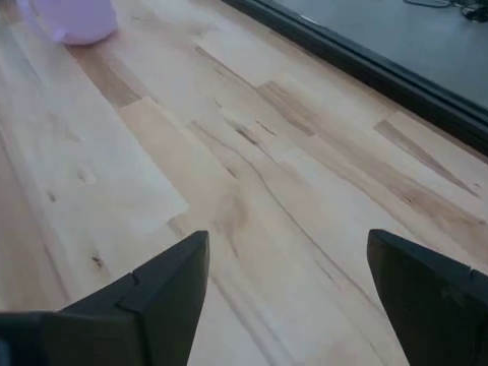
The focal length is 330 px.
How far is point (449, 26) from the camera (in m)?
2.221
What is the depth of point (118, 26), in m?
0.438
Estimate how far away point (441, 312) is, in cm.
7.0
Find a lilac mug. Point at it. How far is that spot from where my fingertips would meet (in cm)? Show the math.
Where the fingertips would meet: at (289, 240), depth ≈ 10.9 cm
Lilac mug: at (78, 19), depth ≈ 37.5 cm
Forward = object depth - fingertip depth = 37.5 - 10.9 = 26.6 cm
Right of the fingertips ≈ -21.5 cm
Down from the fingertips ≈ -20.7 cm
Total distance = sqrt(forward^2 + right^2 + down^2) = sqrt(26.6^2 + (-21.5)^2 + (-20.7)^2) = 40.0 cm
